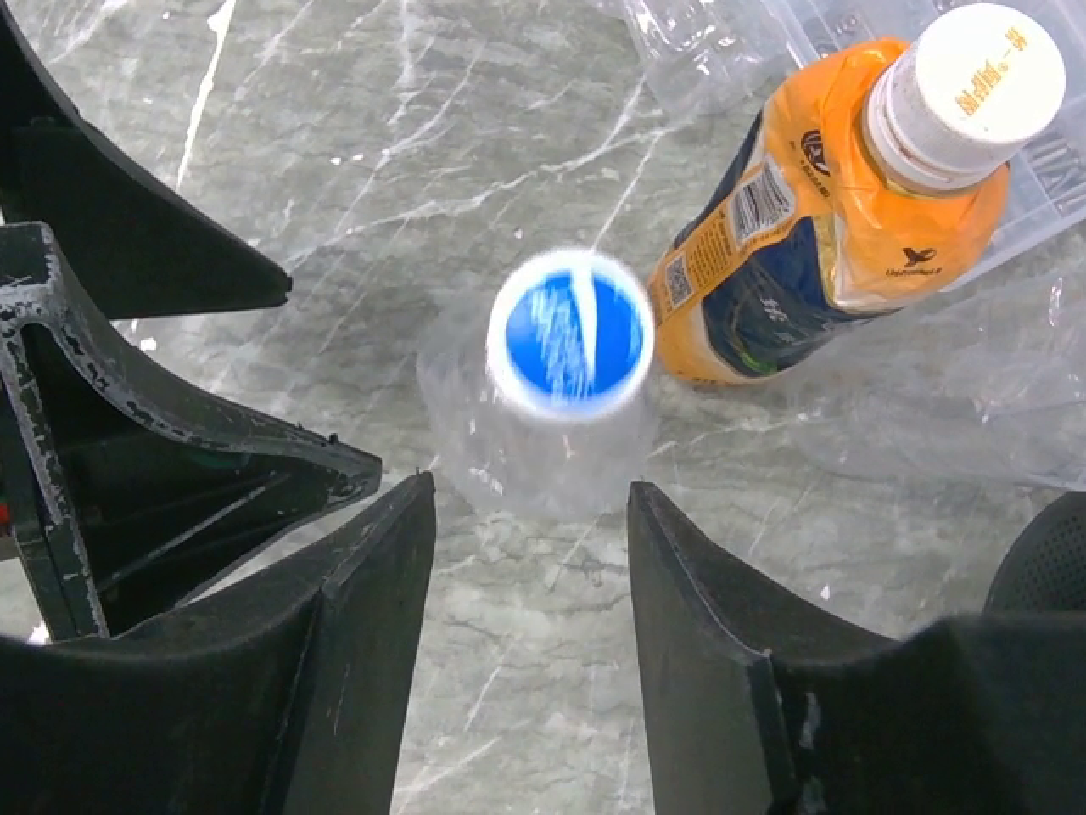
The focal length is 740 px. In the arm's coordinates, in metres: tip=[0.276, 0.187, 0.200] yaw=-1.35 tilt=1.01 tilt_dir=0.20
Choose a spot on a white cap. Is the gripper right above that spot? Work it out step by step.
White cap: pixel (964, 97)
Going straight down, the gripper lands at: (533, 503)
Error right in the image: about 0.082 m
Error up in the image: about 0.074 m
Image right, in the arm's axes = (cos(yaw), sin(yaw)) = (cos(-1.35), sin(-1.35)) = (0.219, -0.976)
Image up, in the arm's axes = (-sin(yaw), cos(yaw)) = (0.976, 0.219)
Move = error right * image right + error up * image up = 0.082 * (0.219, -0.976) + 0.074 * (0.976, 0.219) = (0.090, -0.064) m
Goal = tip + move = (0.276, 0.187) + (0.090, -0.064) = (0.366, 0.123) m
Distance to move = sqrt(0.090^2 + (-0.064)^2) = 0.110 m
Lined up (within 0.02 m)? 0.110 >= 0.02, so no
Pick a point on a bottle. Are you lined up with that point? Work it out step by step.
Bottle: pixel (850, 216)
Going straight down, the gripper lands at: (533, 503)
Error right in the image: about 0.072 m
Error up in the image: about 0.063 m
Image right, in the arm's axes = (cos(yaw), sin(yaw)) = (cos(-1.35), sin(-1.35)) = (0.219, -0.976)
Image up, in the arm's axes = (-sin(yaw), cos(yaw)) = (0.976, 0.219)
Move = error right * image right + error up * image up = 0.072 * (0.219, -0.976) + 0.063 * (0.976, 0.219) = (0.077, -0.056) m
Goal = tip + move = (0.276, 0.187) + (0.077, -0.056) = (0.353, 0.131) m
Distance to move = sqrt(0.077^2 + (-0.056)^2) = 0.095 m
Lined up (within 0.02 m)? 0.095 >= 0.02, so no
